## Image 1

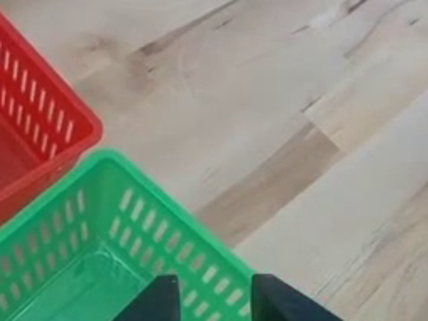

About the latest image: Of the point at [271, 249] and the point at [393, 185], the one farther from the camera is the point at [393, 185].
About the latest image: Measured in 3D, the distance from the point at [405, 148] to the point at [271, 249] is 4.8 in.
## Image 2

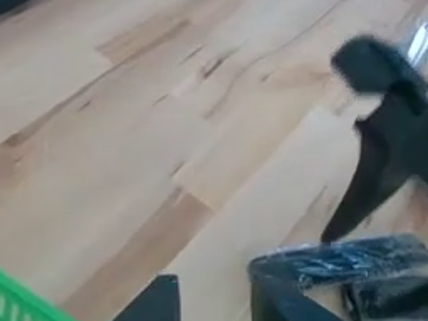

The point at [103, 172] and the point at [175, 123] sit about 2.8 in from each other.
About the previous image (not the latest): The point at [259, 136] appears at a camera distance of 13.0 in.
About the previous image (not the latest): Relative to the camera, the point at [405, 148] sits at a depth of 14.0 in.
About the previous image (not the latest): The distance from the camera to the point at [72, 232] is 9.5 in.
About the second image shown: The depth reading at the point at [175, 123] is 15.4 in.
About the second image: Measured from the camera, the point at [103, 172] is 13.6 in away.
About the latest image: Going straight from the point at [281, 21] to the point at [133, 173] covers 9.1 in.
